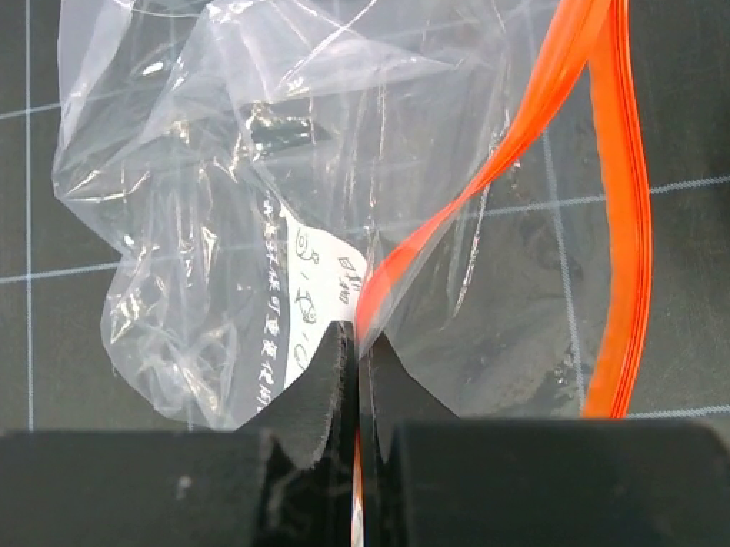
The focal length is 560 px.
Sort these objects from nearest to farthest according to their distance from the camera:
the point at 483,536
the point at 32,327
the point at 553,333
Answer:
the point at 483,536
the point at 553,333
the point at 32,327

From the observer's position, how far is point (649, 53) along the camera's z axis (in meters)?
0.28

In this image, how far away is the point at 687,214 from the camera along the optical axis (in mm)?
268

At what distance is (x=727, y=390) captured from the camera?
255 mm

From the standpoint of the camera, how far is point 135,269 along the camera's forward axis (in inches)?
12.79

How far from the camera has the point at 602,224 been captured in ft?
0.90

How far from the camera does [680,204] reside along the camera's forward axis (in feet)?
0.88

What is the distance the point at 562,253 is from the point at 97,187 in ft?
0.88

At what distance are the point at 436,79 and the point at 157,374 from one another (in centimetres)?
22.1

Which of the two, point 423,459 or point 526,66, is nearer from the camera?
point 423,459

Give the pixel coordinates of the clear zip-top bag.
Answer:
[270, 200]

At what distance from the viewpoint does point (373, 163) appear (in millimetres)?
297

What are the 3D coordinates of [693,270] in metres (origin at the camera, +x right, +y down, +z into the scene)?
(0.157, -0.001, 0.264)

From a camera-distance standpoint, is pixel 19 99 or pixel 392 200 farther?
pixel 19 99

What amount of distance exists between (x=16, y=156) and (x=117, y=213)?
8.8cm

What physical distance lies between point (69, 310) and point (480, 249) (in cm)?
24.2

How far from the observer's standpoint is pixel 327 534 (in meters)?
0.06

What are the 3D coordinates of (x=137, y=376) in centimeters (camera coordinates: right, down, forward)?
(-12.8, 5.8, 31.6)
